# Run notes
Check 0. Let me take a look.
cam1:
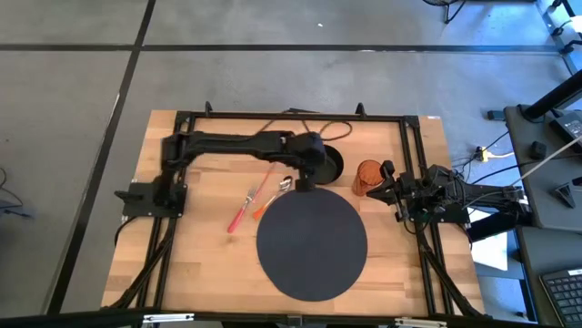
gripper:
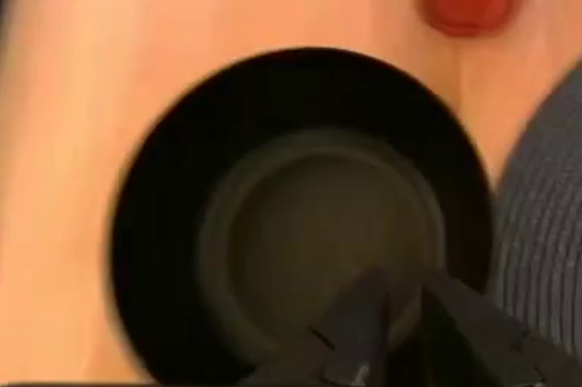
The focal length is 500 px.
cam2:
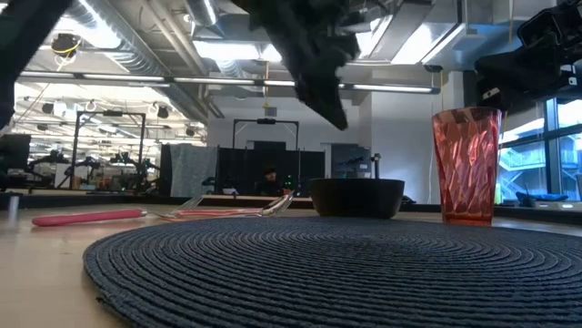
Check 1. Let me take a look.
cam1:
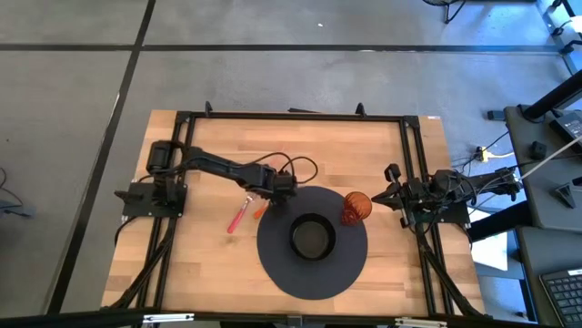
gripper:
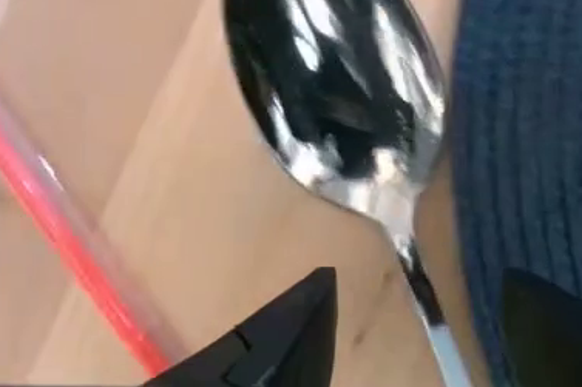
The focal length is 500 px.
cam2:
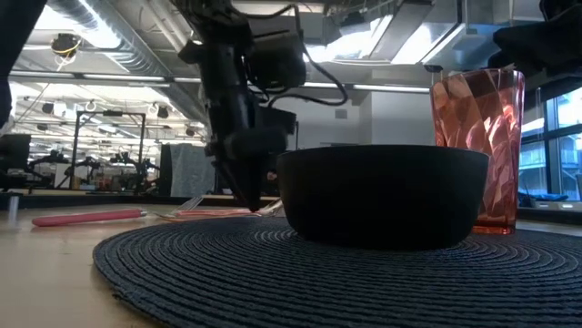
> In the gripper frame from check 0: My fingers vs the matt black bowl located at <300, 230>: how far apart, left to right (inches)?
left: 1.5
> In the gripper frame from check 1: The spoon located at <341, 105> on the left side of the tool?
Yes
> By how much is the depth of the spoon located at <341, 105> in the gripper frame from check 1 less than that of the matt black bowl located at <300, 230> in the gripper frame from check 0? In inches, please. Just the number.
5.3
